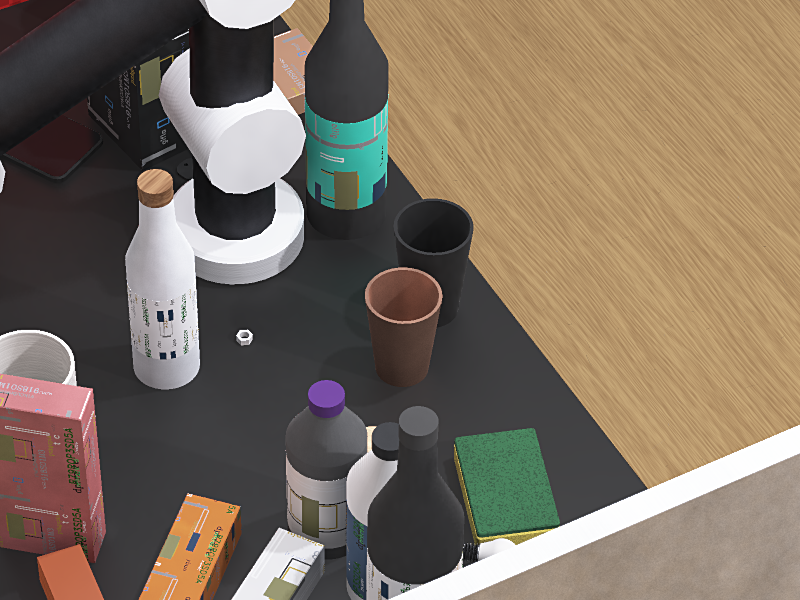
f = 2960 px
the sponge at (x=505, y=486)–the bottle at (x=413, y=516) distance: 28 cm
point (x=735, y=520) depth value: 195 cm
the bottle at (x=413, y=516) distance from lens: 227 cm
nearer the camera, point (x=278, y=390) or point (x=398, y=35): point (x=278, y=390)
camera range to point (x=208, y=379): 266 cm
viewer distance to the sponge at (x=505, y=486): 254 cm
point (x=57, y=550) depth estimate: 251 cm
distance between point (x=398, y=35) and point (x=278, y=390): 179 cm
